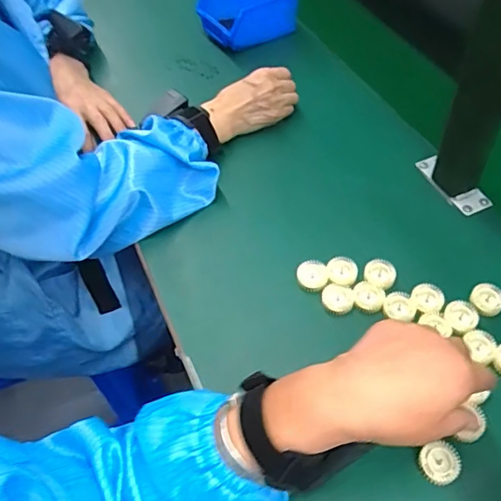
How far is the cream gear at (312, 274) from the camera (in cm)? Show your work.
Edge pixels: (295, 275), (328, 275)
Physical size ≈ 3.3 cm
Apparent size = 328 - 295 = 33 px
Focal length ≈ 520 px
Distance from the camera = focal length · physical size / apparent size = 520 · 3.3 / 33 = 52.0 cm
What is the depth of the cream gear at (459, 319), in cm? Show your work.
Edge pixels: (450, 301), (471, 330)
Physical size ≈ 3.4 cm
Apparent size = √((471 - 450)² + (330 - 301)²) = 36 px
Distance from the camera = focal length · physical size / apparent size = 520 · 3.4 / 36 = 49.1 cm
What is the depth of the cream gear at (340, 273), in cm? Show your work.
Edge pixels: (327, 271), (358, 271)
Physical size ≈ 3.2 cm
Apparent size = 358 - 327 = 31 px
Distance from the camera = focal length · physical size / apparent size = 520 · 3.2 / 31 = 53.7 cm
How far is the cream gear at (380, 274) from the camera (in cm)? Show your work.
Edge pixels: (363, 274), (396, 274)
Physical size ≈ 3.4 cm
Apparent size = 396 - 363 = 33 px
Distance from the camera = focal length · physical size / apparent size = 520 · 3.4 / 33 = 53.6 cm
